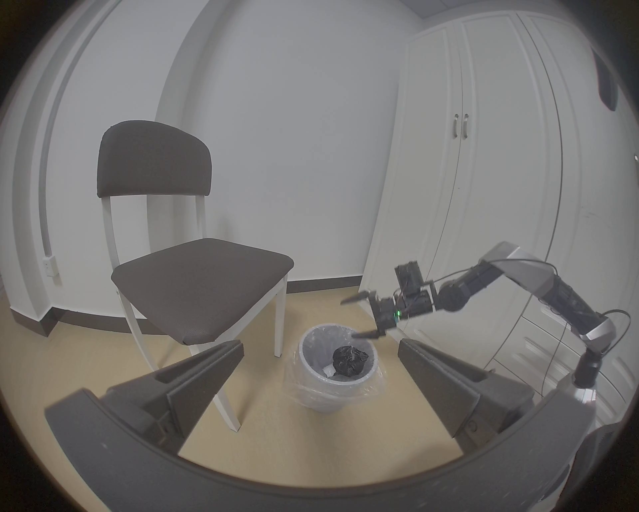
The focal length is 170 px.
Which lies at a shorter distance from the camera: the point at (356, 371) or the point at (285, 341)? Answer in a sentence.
The nearer to the camera, of the point at (356, 371) and the point at (285, 341), is the point at (356, 371).
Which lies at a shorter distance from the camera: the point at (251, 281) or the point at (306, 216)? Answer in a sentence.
The nearer to the camera, of the point at (251, 281) and the point at (306, 216), is the point at (251, 281).
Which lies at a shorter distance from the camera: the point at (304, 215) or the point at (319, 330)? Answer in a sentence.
The nearer to the camera, of the point at (304, 215) and the point at (319, 330), is the point at (319, 330).
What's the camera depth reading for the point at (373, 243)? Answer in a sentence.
The camera depth at the point at (373, 243) is 98.1 cm.
